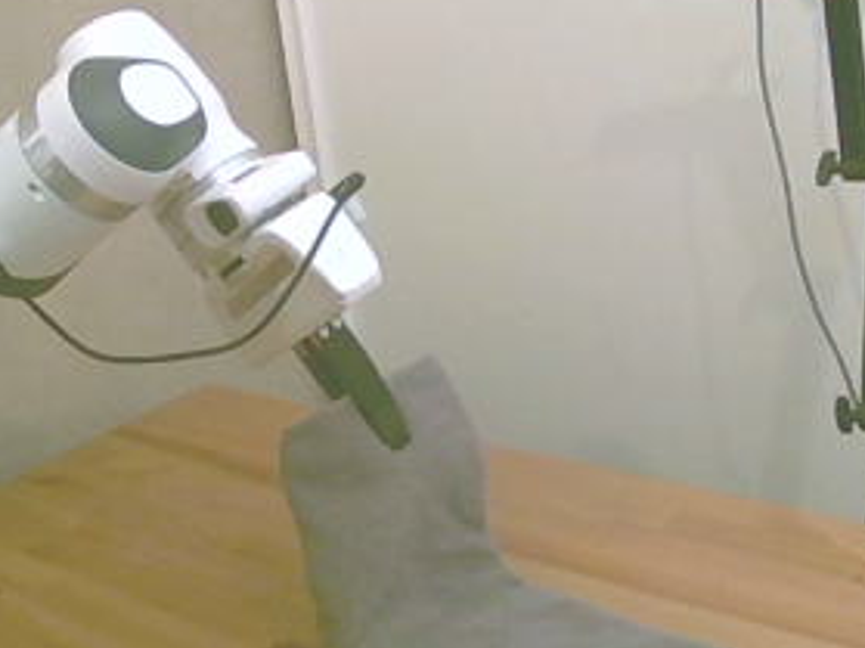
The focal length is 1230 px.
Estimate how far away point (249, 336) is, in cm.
88.3
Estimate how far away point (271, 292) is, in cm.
81.8
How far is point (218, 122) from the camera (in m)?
0.81
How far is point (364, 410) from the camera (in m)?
0.83
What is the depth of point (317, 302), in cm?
77.4
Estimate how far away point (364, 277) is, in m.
0.74
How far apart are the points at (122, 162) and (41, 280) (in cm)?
11.6
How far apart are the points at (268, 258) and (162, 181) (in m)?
0.09
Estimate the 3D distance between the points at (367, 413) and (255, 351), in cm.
11.1
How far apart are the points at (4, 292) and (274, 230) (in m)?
0.18
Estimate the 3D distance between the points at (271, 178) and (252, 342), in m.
0.17
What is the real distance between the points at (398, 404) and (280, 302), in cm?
10.5
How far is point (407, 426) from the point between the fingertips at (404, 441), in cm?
1.2
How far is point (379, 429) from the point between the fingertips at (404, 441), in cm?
2.1
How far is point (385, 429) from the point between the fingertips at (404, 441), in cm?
2.1
